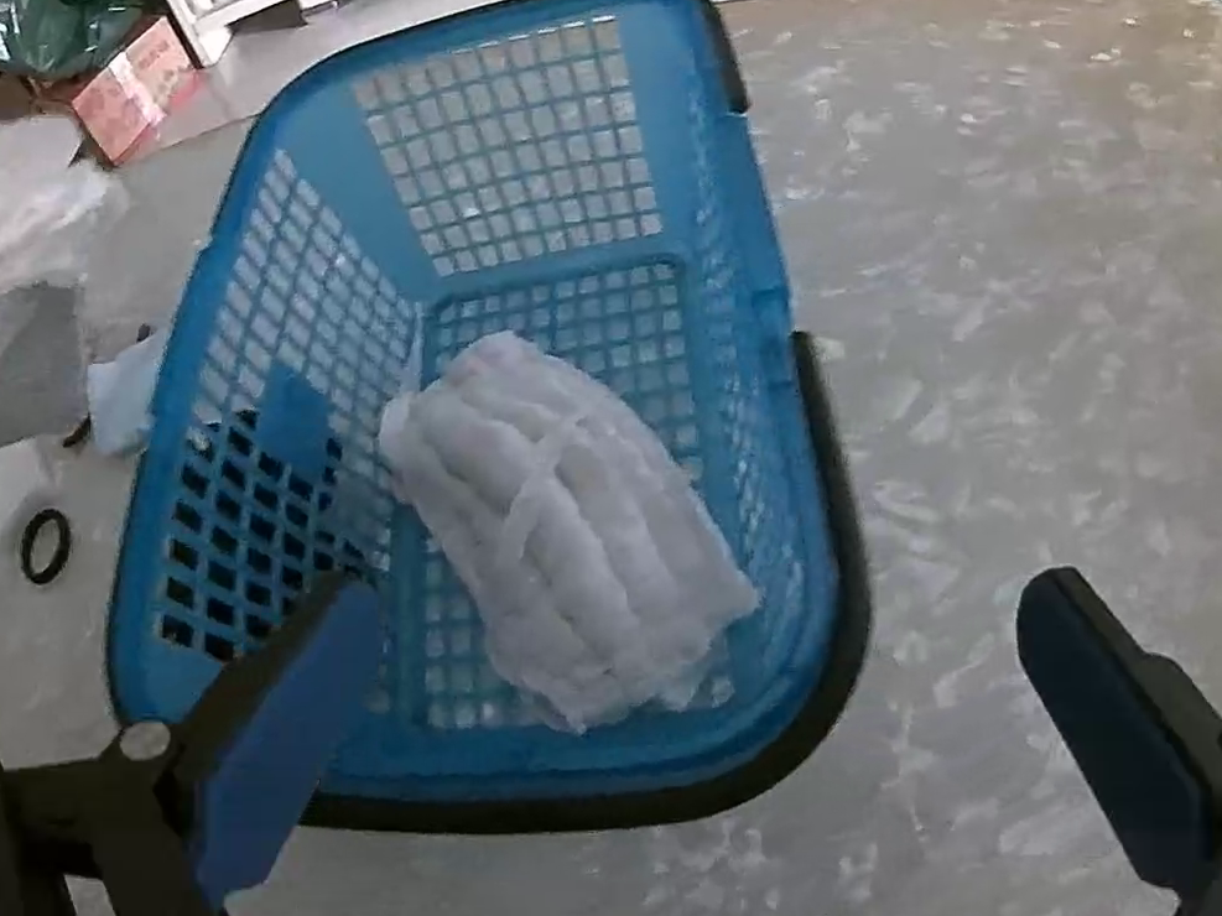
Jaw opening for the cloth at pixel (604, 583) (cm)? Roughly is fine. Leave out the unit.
9

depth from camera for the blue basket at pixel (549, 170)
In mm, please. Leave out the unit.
305

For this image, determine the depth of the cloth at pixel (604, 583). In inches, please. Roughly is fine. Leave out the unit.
9

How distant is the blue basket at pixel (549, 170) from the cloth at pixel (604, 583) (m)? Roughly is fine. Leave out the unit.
0.17

